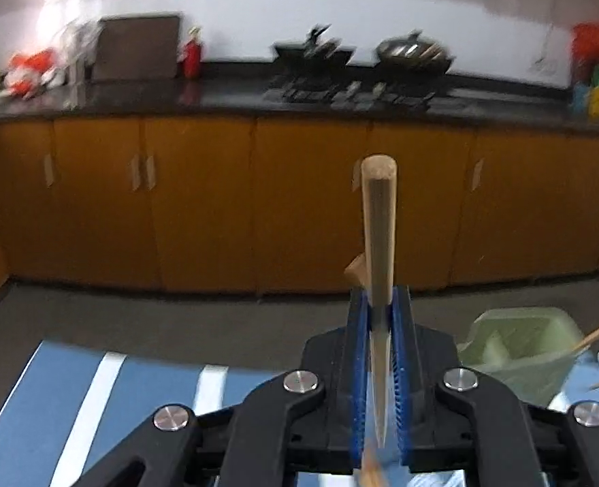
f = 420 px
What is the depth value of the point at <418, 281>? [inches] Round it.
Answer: Approx. 64 inches.
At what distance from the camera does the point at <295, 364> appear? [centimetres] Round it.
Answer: Approx. 136 centimetres.
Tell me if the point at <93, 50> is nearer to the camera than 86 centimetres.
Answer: No.
